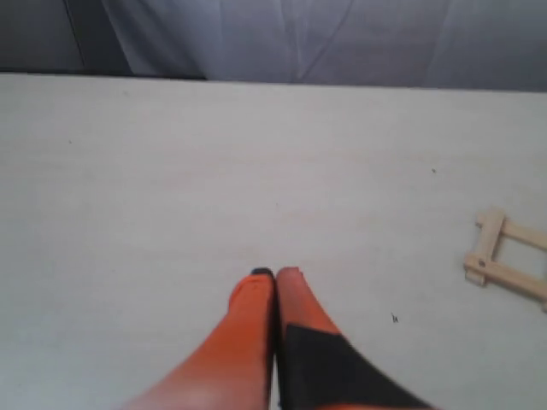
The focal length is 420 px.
Is the distance from the camera to the point at x=330, y=102 greater than the distance to the point at x=171, y=283?
yep
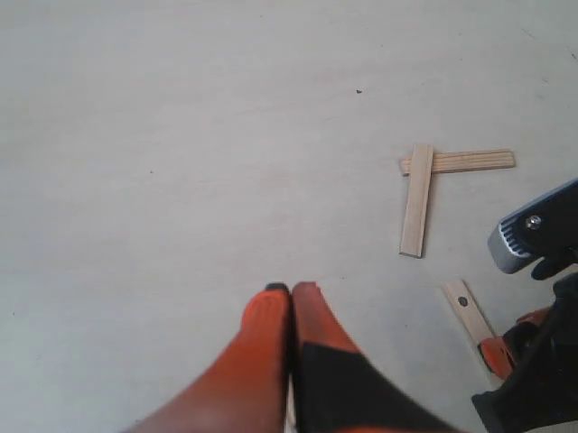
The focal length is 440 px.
Is the distance from the camera to the point at x=536, y=81 greater than the distance to the point at x=421, y=411?
yep
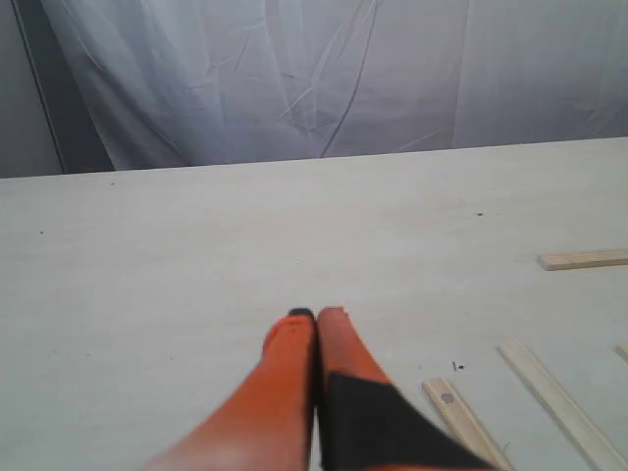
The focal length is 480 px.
Is the distance from the camera to the point at x=510, y=192 greater than the distance to the point at x=490, y=424?
yep
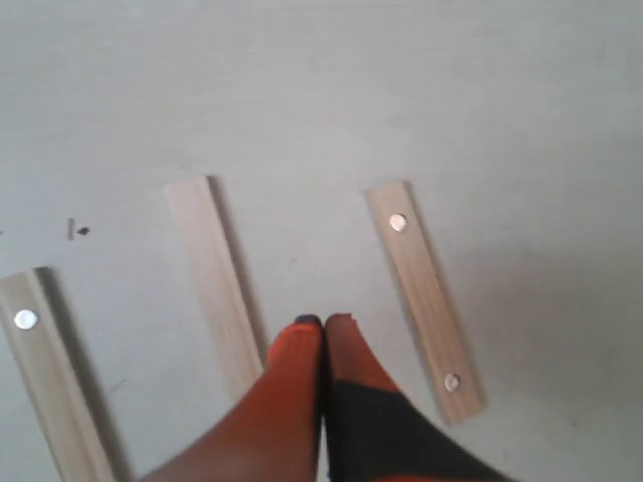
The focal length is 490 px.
Is the distance from the camera to the point at x=279, y=179 greater than the distance to the point at x=287, y=463?
yep
